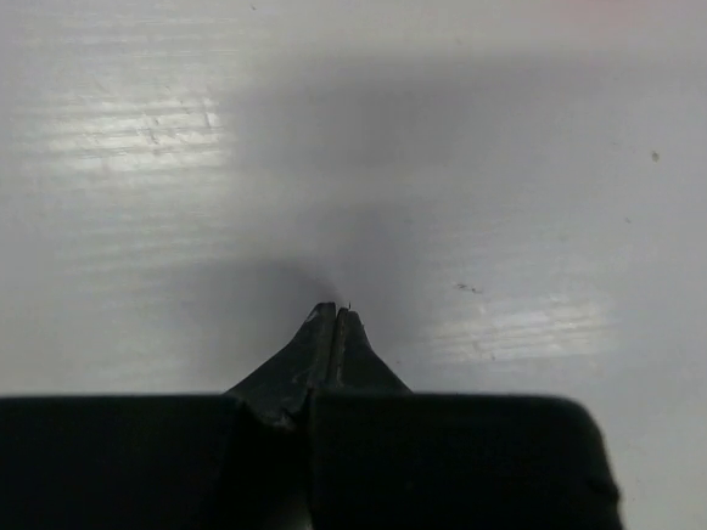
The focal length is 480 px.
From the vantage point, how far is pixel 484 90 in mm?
144

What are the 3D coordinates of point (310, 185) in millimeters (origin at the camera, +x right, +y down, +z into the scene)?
(-13, -24, 143)

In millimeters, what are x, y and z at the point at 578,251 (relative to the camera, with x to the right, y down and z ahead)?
(77, -5, 163)

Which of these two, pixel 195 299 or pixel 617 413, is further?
pixel 617 413

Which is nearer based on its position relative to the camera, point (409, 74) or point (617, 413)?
point (409, 74)

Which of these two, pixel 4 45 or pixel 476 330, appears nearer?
pixel 4 45

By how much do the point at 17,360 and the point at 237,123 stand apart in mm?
96

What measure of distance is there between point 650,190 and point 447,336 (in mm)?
86

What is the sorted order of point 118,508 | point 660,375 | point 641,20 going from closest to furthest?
point 118,508 < point 641,20 < point 660,375

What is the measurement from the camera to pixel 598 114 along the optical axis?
0.499 feet

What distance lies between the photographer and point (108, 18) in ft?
0.407

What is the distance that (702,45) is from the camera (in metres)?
0.152

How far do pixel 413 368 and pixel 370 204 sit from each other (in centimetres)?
5.8

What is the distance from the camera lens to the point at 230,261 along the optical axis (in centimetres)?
14.4

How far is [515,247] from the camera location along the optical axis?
0.158m

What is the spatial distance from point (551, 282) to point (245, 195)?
0.106 meters

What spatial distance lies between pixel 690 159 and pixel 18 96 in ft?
0.678

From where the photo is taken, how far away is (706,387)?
186mm

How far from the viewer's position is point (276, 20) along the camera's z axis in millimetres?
130

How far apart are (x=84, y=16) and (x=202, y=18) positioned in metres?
0.030

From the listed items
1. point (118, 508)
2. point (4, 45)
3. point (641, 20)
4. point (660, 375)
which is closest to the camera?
point (118, 508)

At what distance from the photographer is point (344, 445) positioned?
32mm

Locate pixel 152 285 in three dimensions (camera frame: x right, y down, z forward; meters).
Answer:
(-0.060, 0.006, 0.142)
